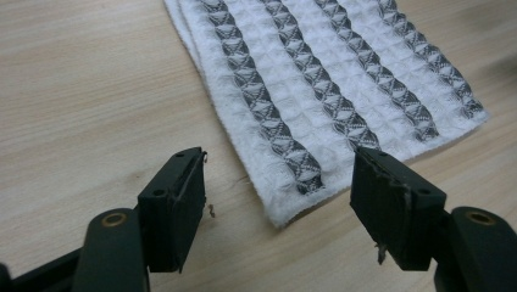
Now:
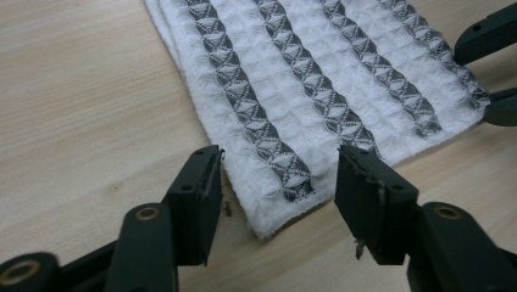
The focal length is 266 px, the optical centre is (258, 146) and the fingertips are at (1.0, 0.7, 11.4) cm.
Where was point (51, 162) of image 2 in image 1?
[76, 150]
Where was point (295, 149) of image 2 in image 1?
[306, 146]
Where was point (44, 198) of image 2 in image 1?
[70, 184]
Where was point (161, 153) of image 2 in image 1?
[181, 147]
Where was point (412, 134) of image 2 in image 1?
[412, 138]
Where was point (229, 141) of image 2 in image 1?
[247, 137]
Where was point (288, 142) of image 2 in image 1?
[300, 141]
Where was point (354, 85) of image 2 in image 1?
[359, 92]
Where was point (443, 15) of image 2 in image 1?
[439, 33]
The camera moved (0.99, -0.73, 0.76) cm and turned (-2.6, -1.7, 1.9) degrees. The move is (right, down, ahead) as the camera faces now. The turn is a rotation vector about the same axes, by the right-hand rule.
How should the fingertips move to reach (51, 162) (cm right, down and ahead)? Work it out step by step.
Match in image 1: (76, 150)
Lens distortion: small
Corrected for the turn = (76, 150) rotated by (2.6, 1.7, -1.9) degrees = (87, 144)
Shift in x = 87 - 51 = 36 px
Pixels from centre = 87 - 258 = -171 px
Depth = (focal length * move right - pixels from centre * move ahead) / shift = (266 * 0.99 - (-171) * 0.76) / 36 = (263.34 - (-129.96)) / 36 = 393.3 / 36 = 10.9 cm
Right of the camera = (x - centre x) * depth / focal length = (51 - 258) * 10.9 / 266 = -8.5 cm
Down from the camera = (y - centre y) * depth / focal length = (162 - 146) * 10.9 / 266 = 0.7 cm
Offset = (right, down, depth) - fingertips = (-8.5, 0.7, 10.9) - (1.0, 0.7, 11.4) = (-9.5, 0.0, -0.5) cm
Between the fingers? no
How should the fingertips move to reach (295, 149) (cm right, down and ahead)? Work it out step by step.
Match in image 1: (306, 146)
Lens distortion: small
Corrected for the turn = (306, 146) rotated by (2.6, 1.7, -1.9) degrees = (314, 132)
Shift in x = 314 - 295 = 19 px
Pixels from centre = 314 - 258 = 56 px
Depth = (focal length * move right - pixels from centre * move ahead) / shift = (266 * 0.99 - 56 * 0.76) / 19 = (263.34 - 42.56) / 19 = 220.78 / 19 = 11.6 cm
Right of the camera = (x - centre x) * depth / focal length = (295 - 258) * 11.6 / 266 = 1.6 cm
Down from the camera = (y - centre y) * depth / focal length = (149 - 146) * 11.6 / 266 = 0.1 cm
Offset = (right, down, depth) - fingertips = (1.6, 0.1, 11.6) - (1.0, 0.7, 11.4) = (0.6, -0.6, 0.2) cm
Between the fingers? yes
